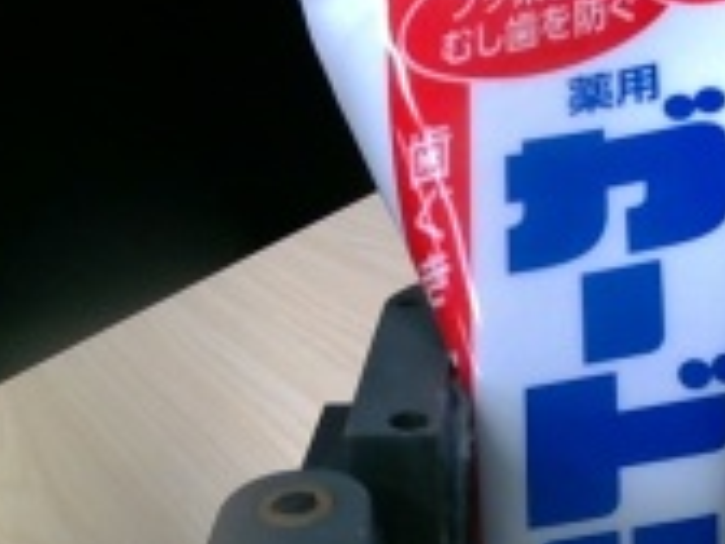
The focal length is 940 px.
* **sensor-to-pixel [722, 274] distance (metres):** 0.076
* **direct distance pixel [161, 472]–the tube located at [623, 343] (metres):** 0.410
* **pixel [722, 274] ↔ pixel [446, 222] distance (metres):** 0.024
* **real distance pixel [476, 438] to pixel [623, 97] (metres):** 0.032
